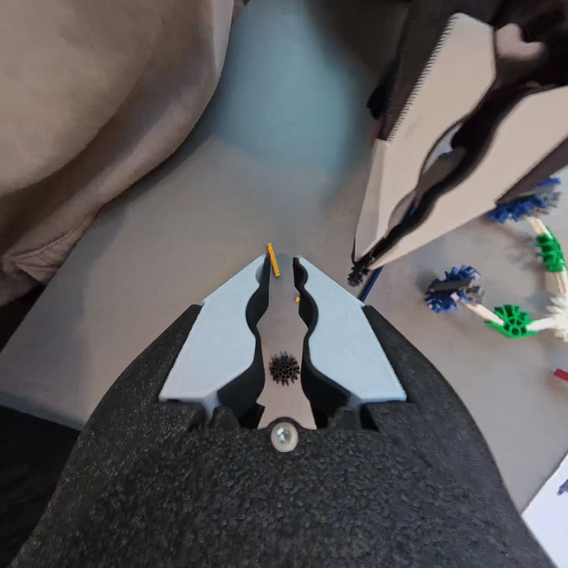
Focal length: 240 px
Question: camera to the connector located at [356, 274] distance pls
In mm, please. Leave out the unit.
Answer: 145

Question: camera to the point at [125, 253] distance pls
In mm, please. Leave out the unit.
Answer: 183

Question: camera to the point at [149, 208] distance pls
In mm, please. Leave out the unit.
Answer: 182

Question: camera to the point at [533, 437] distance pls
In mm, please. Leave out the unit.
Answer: 190

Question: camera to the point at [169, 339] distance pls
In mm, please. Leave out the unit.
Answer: 80

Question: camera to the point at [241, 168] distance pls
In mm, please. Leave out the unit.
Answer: 182

